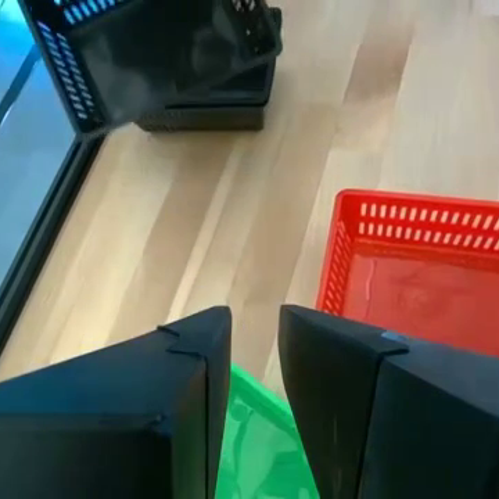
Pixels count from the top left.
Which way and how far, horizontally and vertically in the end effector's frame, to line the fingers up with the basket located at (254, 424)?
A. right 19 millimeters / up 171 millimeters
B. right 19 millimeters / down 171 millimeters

B.

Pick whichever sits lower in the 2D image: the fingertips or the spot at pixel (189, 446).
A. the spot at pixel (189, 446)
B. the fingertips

A.

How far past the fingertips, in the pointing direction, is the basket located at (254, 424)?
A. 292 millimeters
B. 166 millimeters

B.

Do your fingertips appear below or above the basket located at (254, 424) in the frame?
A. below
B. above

B.

